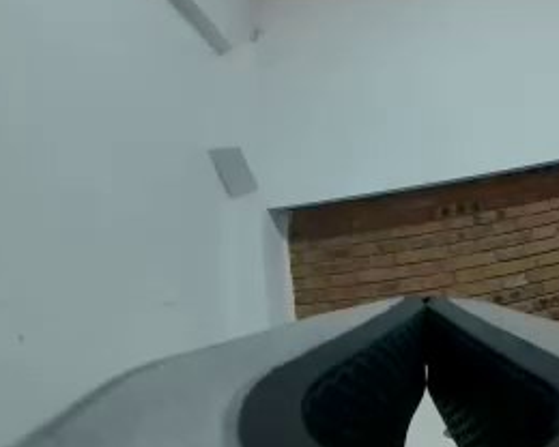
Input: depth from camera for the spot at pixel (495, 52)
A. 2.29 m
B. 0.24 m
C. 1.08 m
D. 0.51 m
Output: C. 1.08 m
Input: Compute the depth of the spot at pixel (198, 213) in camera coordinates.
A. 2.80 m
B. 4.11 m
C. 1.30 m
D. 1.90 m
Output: C. 1.30 m
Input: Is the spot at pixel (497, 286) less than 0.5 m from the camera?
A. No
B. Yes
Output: A. No
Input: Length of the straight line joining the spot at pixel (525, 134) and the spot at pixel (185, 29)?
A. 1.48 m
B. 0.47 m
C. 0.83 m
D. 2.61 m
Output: A. 1.48 m
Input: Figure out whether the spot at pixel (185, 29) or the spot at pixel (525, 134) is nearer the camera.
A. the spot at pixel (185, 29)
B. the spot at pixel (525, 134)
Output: B. the spot at pixel (525, 134)
